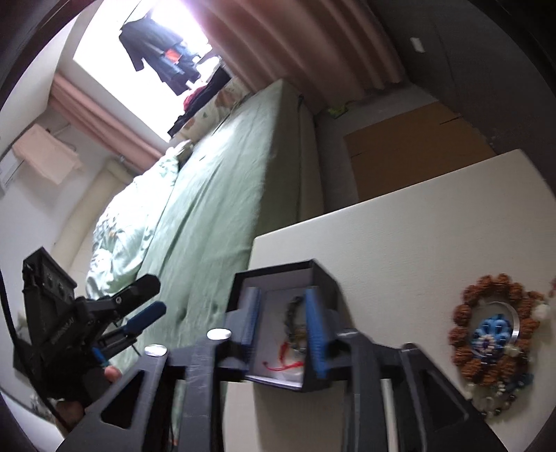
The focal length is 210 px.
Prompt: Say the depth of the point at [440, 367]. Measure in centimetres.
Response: Approx. 11.3 centimetres.

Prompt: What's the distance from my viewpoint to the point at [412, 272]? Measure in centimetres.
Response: Approx. 17.3 centimetres.

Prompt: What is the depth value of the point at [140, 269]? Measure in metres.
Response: Approx. 0.777 metres.

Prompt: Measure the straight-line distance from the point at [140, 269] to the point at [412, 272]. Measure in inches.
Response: Approx. 37.6 inches.

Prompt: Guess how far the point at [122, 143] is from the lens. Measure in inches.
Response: Approx. 58.3 inches.

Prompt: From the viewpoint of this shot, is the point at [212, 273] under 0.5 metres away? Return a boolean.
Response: True

